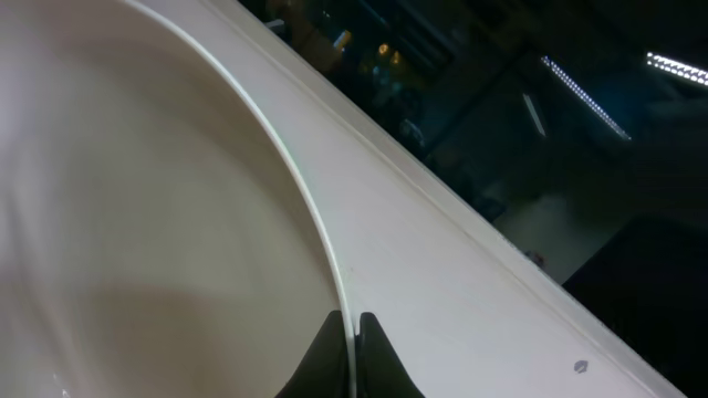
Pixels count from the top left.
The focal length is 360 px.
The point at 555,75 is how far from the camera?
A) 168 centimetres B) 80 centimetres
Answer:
A)
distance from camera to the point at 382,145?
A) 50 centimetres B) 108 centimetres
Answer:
A)
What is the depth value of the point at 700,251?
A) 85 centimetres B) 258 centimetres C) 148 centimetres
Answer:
C)
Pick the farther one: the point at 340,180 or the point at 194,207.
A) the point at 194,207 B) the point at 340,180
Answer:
B)
